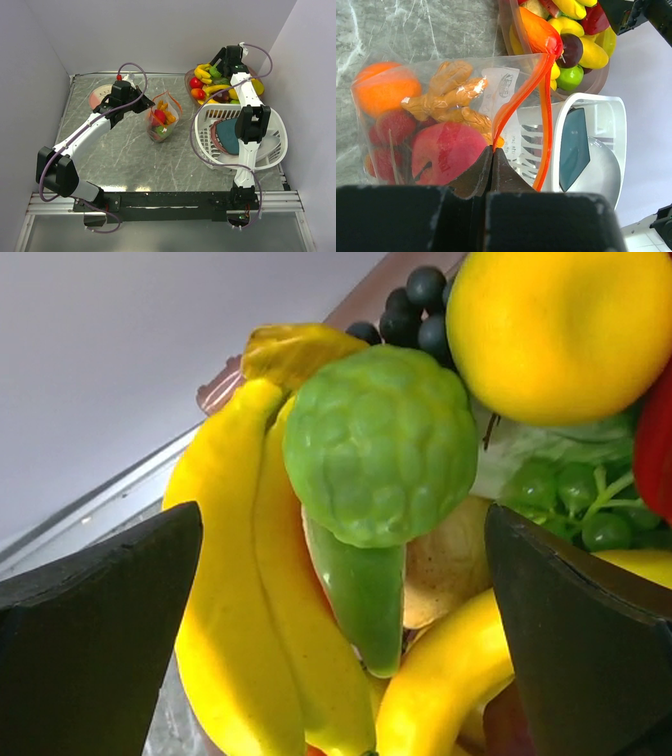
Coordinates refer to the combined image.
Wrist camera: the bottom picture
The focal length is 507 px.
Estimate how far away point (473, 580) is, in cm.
24.6
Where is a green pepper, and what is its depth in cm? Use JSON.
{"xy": [370, 593], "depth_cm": 20.6}
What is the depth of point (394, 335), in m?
0.22
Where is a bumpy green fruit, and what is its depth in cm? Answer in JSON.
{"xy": [381, 444], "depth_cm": 16.0}
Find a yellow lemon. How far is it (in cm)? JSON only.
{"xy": [568, 309], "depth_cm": 14.9}
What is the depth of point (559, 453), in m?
0.21
